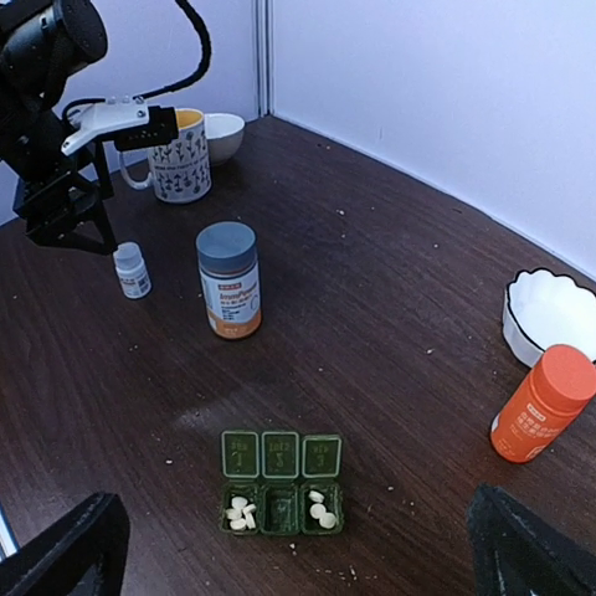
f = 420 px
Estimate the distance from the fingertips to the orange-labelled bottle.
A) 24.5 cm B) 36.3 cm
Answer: A) 24.5 cm
